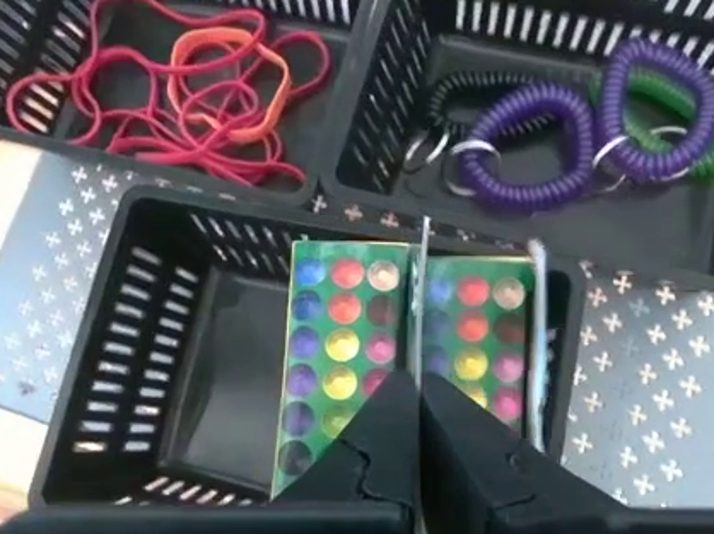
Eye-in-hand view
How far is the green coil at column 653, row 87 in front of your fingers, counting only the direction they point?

5 inches ahead.

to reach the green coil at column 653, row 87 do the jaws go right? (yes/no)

yes

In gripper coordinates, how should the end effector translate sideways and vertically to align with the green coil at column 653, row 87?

Move the gripper 4 inches to the right and 2 inches up.

